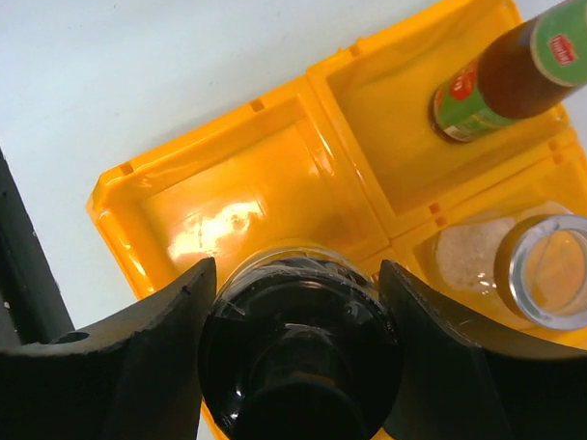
- Estimate, in the real 3D scene, the distance from point <485, 370> to point <462, 205>. (Unit: inches) Round it. Format: JSON
- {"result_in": 8}
- how far the yellow tray at pixel <242, 198> from point <546, 76>
(Unit: inches) Round it. Format: JSON
- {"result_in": 9}
- How far back from the lens is point <462, 205> in inches? Round it. Format: JSON
- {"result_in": 10}
- What's nearer the camera in this picture, point <154, 345> or the yellow tray at pixel <242, 198>? Format: JSON
- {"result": "point <154, 345>"}
- Check if point <542, 155> is closer to camera than point <99, 157>. Format: JSON
- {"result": true}
- please estimate depth for point <22, 62>
(Unit: inches) Round it. Format: JSON
- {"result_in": 12}
